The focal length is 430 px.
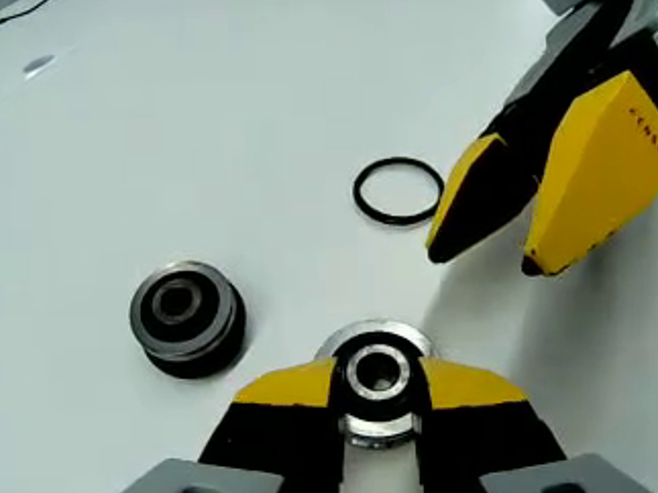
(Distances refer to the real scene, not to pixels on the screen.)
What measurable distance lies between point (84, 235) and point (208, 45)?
0.22 m

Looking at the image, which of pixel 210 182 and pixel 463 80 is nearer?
pixel 210 182

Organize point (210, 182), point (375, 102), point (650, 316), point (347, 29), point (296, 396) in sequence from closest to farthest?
point (296, 396), point (650, 316), point (210, 182), point (375, 102), point (347, 29)

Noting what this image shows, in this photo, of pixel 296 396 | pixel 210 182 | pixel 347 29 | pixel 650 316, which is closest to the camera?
pixel 296 396

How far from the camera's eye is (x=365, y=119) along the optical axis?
248 millimetres

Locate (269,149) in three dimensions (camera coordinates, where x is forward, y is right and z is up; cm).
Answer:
(23.6, -3.3, 5.3)

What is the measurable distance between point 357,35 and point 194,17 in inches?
7.68

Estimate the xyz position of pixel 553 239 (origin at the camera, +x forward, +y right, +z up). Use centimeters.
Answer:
(8.3, 4.7, 0.0)

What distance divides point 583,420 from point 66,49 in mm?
548

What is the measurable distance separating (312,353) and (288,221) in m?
0.07

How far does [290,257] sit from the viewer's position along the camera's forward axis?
187 mm

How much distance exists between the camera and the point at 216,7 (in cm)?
41.5

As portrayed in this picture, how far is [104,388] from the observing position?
0.15 m

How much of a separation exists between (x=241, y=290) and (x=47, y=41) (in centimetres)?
48.9

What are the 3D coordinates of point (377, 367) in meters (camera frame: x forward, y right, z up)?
(0.140, 0.015, -0.041)

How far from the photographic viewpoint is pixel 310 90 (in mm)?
274

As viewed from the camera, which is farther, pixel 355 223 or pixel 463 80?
pixel 463 80

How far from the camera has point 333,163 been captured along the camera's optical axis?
22.3 centimetres

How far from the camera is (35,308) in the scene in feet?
0.57

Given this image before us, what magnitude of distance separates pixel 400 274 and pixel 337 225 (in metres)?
0.04

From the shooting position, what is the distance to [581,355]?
141mm

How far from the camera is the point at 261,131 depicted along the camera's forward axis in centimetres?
24.7

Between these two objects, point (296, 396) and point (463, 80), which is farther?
point (463, 80)
